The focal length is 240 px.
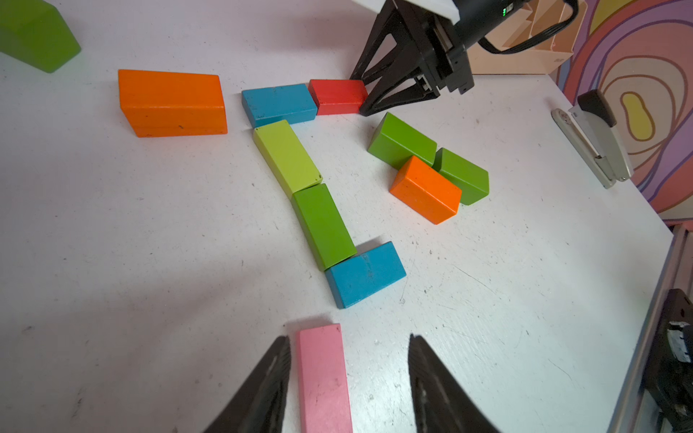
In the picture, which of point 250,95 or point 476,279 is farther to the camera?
point 476,279

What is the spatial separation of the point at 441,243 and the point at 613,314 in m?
0.256

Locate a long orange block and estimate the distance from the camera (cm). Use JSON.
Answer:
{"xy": [170, 101], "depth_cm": 16.2}

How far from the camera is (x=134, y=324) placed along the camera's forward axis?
0.452 ft

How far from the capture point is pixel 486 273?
0.809 feet

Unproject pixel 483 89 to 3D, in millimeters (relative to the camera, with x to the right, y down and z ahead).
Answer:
(214, -181, 381)

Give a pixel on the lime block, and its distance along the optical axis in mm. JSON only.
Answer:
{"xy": [287, 157], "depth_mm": 195}

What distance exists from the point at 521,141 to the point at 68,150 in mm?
494

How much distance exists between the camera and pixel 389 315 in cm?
19.5

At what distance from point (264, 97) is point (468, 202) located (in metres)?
0.227

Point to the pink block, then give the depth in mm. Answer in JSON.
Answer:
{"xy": [322, 375], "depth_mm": 150}

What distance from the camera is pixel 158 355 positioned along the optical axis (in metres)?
0.137

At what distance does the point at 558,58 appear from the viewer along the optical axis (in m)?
0.445

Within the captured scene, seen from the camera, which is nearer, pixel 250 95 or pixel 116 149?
pixel 116 149

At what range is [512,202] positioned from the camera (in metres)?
0.305

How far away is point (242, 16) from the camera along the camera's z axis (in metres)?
0.255

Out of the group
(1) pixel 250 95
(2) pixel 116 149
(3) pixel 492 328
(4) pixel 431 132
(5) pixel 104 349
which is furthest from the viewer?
(4) pixel 431 132

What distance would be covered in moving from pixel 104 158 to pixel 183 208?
5.8 centimetres

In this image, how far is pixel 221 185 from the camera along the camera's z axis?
18.3 cm

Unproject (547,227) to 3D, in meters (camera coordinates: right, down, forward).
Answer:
(0.257, 0.018, 0.311)
